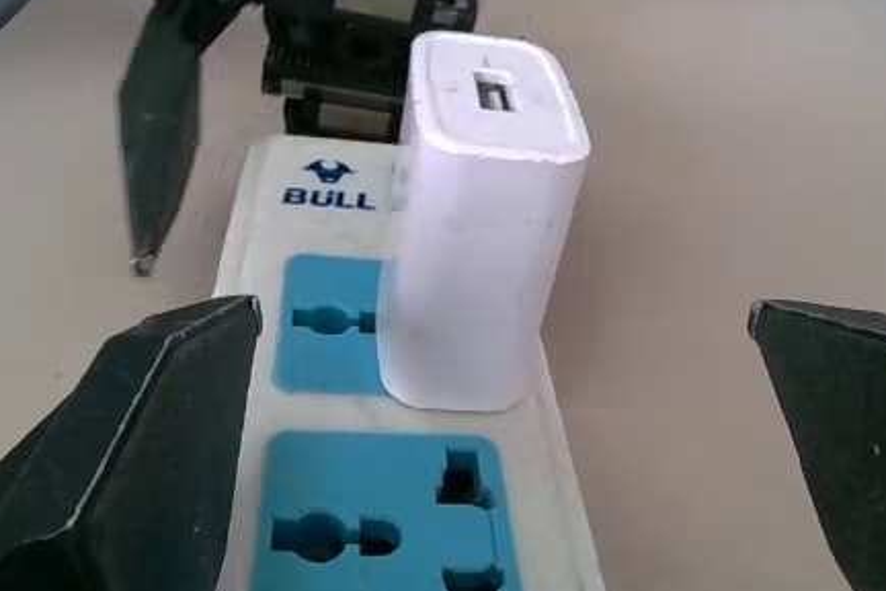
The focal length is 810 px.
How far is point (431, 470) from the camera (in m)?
0.124
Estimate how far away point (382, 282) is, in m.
0.140
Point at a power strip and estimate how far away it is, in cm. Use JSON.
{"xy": [314, 193], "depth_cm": 17.3}
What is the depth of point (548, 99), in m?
0.126
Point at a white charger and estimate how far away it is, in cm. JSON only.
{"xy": [495, 140], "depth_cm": 11.3}
